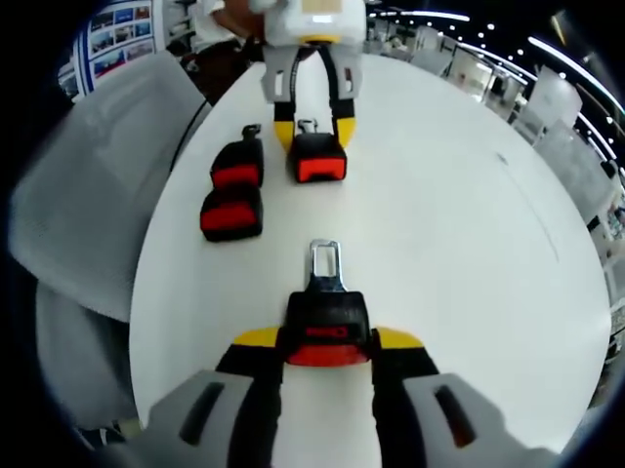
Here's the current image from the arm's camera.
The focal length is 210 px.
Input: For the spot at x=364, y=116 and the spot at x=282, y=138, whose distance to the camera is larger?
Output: the spot at x=364, y=116
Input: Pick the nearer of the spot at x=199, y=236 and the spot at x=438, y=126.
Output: the spot at x=199, y=236
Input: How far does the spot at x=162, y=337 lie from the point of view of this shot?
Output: ~11.6 cm
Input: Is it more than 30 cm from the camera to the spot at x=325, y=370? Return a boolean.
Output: false
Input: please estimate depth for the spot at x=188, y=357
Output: ~11.2 cm
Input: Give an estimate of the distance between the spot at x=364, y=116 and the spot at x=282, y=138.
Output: ~19.1 cm
